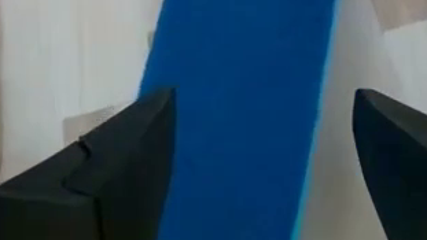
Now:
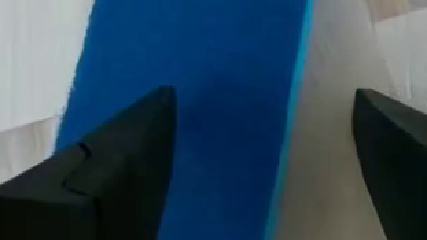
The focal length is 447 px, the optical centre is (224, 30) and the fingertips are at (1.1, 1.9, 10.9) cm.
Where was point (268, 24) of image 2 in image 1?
[302, 31]
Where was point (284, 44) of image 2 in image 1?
[315, 48]
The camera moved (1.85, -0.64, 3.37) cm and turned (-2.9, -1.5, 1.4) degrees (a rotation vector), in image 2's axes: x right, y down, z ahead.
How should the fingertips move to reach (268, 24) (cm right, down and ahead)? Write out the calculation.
Match in image 1: (302, 31)
Lens distortion: small
Corrected for the turn = (302, 31) rotated by (2.9, 1.5, -1.4) degrees = (314, 6)
Disparity in x = 314 - 268 = 46 px
Pixels from centre = 314 - 224 = 90 px
Depth = (focal length × move right - pixels from centre × move ahead) / disparity = (447 × 1.85 - 90 × 3.37) / 46 = (826.95 - 303.3) / 46 = 523.65 / 46 = 11.4 cm
Right of the camera = (x - centre x) × depth / focal length = (268 - 224) × 11.4 / 447 = 1.1 cm
Down from the camera = (y - centre y) × depth / focal length = (24 - 30) × 11.4 / 447 = -0.2 cm
From the fingertips = (right, down, depth) - fingertips = (1.1, -0.2, 11.4) - (1.1, 1.9, 10.9) = (0.0, -2.1, 0.5) cm
Would closing now pinch that exact spot? maybe
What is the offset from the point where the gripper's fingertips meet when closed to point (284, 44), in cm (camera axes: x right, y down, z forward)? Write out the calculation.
Match in image 1: (315, 48)
Lens distortion: small
Corrected for the turn = (315, 48) rotated by (2.9, 1.5, -1.4) degrees = (327, 23)
Disparity in x = 327 - 284 = 43 px
Pixels from centre = 327 - 224 = 103 px
Depth = (focal length × move right - pixels from centre × move ahead) / disparity = (447 × 1.85 - 103 × 3.37) / 43 = (826.95 - 347.11) / 43 = 479.84 / 43 = 11.2 cm
Right of the camera = (x - centre x) × depth / focal length = (284 - 224) × 11.2 / 447 = 1.5 cm
Down from the camera = (y - centre y) × depth / focal length = (44 - 30) × 11.2 / 447 = 0.4 cm
From the fingertips = (right, down, depth) - fingertips = (1.5, 0.4, 11.2) - (1.1, 1.9, 10.9) = (0.4, -1.5, 0.3) cm
Would closing now pinch that exact spot? maybe
